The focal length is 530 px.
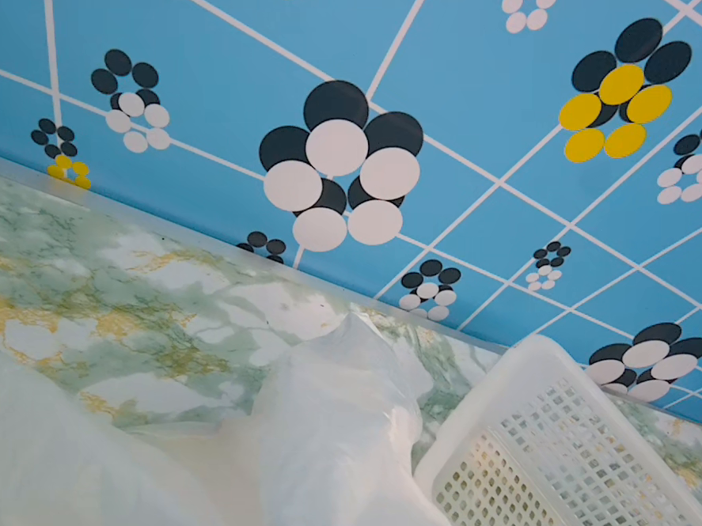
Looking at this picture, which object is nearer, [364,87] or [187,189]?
[364,87]

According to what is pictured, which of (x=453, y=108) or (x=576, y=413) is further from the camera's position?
(x=576, y=413)

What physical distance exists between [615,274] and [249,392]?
423mm

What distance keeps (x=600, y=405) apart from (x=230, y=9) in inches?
17.61

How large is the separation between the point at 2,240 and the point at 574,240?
0.531 m

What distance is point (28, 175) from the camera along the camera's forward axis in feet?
1.493

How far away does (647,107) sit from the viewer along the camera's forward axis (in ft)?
1.554

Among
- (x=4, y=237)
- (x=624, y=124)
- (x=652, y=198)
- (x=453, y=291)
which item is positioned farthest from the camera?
(x=453, y=291)

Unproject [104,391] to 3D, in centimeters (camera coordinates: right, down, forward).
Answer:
(-18.1, 8.8, 37.1)

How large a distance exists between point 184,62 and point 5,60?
0.462 feet

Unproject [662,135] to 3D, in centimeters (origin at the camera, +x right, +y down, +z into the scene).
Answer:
(26.8, -10.1, 49.2)

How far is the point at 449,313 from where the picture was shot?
643mm

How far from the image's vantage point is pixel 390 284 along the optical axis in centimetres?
60.4

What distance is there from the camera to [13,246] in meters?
0.398

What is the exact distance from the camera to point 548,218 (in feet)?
1.810

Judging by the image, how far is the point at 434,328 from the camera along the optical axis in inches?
24.63

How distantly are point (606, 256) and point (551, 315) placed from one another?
0.317 feet

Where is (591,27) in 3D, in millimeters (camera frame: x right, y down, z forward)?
(177, -163, 423)

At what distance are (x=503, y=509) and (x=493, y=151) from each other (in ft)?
1.017

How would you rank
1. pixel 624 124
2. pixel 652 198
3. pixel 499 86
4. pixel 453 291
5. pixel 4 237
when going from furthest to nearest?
pixel 453 291
pixel 652 198
pixel 624 124
pixel 499 86
pixel 4 237

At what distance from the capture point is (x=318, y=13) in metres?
0.402

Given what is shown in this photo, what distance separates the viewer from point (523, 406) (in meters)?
0.531

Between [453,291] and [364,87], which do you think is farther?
[453,291]
